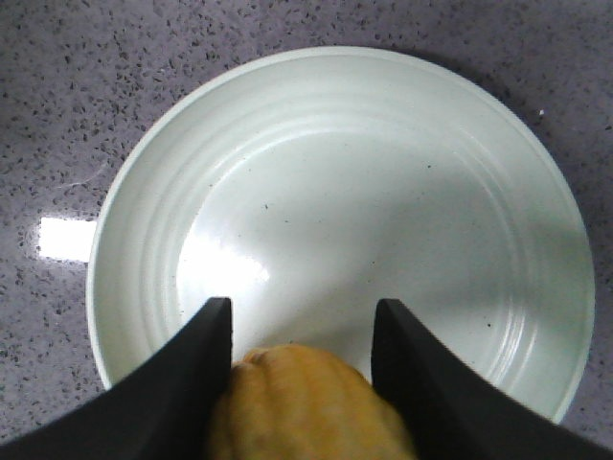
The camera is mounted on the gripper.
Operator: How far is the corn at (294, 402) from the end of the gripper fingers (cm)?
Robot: 3.2 cm
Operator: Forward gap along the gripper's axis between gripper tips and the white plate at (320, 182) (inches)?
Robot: 3.6 in
